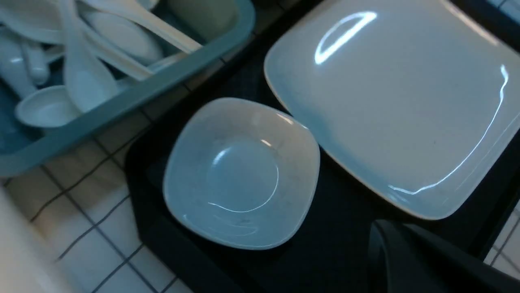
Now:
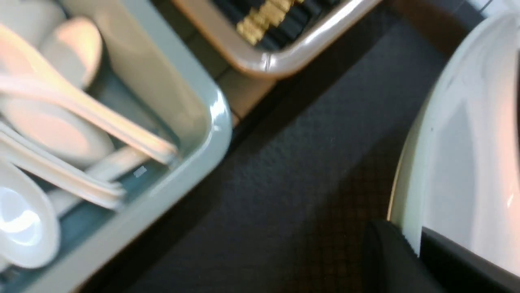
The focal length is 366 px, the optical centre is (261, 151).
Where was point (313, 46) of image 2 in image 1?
out of view
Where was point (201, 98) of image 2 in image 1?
out of view
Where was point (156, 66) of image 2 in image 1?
out of view
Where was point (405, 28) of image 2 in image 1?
out of view
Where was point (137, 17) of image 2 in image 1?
out of view
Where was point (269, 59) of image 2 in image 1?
out of view
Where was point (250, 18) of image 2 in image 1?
out of view
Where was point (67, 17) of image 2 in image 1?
out of view
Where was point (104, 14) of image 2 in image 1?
out of view
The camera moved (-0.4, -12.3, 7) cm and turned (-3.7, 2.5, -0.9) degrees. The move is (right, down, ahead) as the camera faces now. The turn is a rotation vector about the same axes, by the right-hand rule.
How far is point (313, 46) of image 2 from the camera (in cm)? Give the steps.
Same point in image 1: out of view, so can't triangulate
Depth by eye ≈ 22.3 cm
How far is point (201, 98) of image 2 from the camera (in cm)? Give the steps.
Same point in image 1: out of view, so can't triangulate
Depth by eye ≈ 20.7 cm
